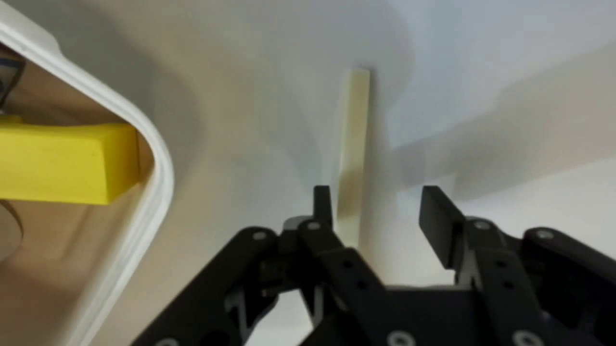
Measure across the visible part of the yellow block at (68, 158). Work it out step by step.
Real size ≈ 3.1 cm
Opposite edges: (66, 202), (70, 126)
Size in pixels = √((70 − 66)² + (202 − 126)²) = 76 px
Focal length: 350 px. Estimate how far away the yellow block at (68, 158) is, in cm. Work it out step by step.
Distance from the camera = focal length × real size / size in pixels = 350 × 3.1 / 76 = 14.3 cm
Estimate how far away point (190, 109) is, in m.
0.167
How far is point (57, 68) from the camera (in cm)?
11.8
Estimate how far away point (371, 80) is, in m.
0.165
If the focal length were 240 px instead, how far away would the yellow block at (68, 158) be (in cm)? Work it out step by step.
Distance from the camera = focal length × real size / size in pixels = 240 × 3.1 / 76 = 9.8 cm
